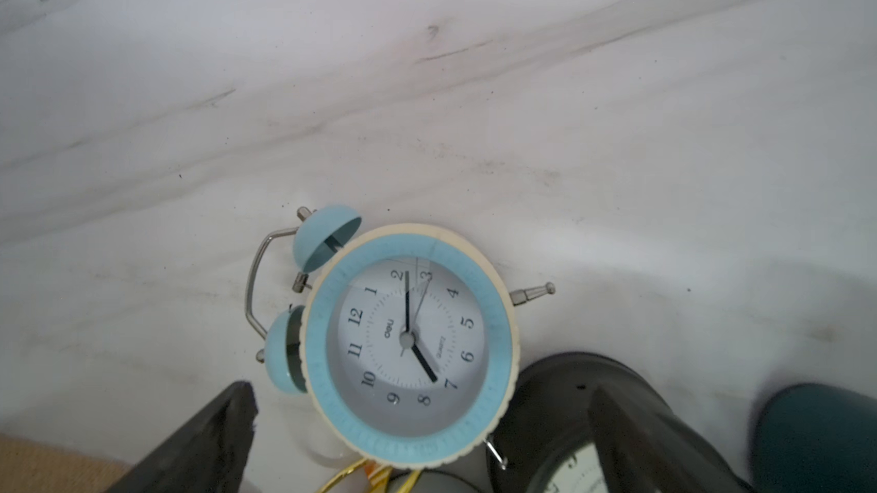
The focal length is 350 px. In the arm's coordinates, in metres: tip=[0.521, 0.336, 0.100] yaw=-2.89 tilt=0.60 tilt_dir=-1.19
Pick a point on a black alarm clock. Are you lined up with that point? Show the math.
Black alarm clock: at (558, 410)
Spot straight below the gripper: (428, 373)
Offset right in the image ~ 0.048 m
Offset up in the image ~ -0.017 m
Image right, in the arm's axes = (cos(yaw), sin(yaw)) = (cos(-2.89), sin(-2.89)) = (-0.969, -0.249)
Image up, in the arm's axes = (-sin(yaw), cos(yaw)) = (0.249, -0.969)
Move = offset right * image right + offset up * image up = 0.048 * (-0.969, -0.249) + (-0.017) * (0.249, -0.969) = (-0.051, 0.005) m
Goal = tip + move = (0.521, 0.336) + (-0.051, 0.005) = (0.470, 0.341) m
Distance to move = sqrt((-0.051)**2 + 0.005**2) = 0.051 m
Lined up (within 0.02 m)? 0.051 >= 0.02, so no
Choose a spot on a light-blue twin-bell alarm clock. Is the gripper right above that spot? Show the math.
Light-blue twin-bell alarm clock: at (408, 340)
Spot straight below the gripper: (428, 373)
Offset right in the image ~ -0.008 m
Offset up in the image ~ 0.010 m
Image right, in the arm's axes = (cos(yaw), sin(yaw)) = (cos(-2.89), sin(-2.89)) = (-0.969, -0.249)
Image up, in the arm's axes = (-sin(yaw), cos(yaw)) = (0.249, -0.969)
Move = offset right * image right + offset up * image up = -0.008 * (-0.969, -0.249) + 0.010 * (0.249, -0.969) = (0.010, -0.008) m
Goal = tip + move = (0.521, 0.336) + (0.010, -0.008) = (0.531, 0.328) m
Distance to move = sqrt(0.010**2 + (-0.008)**2) = 0.013 m
Lined up (within 0.02 m)? 0.013 < 0.02, so yes
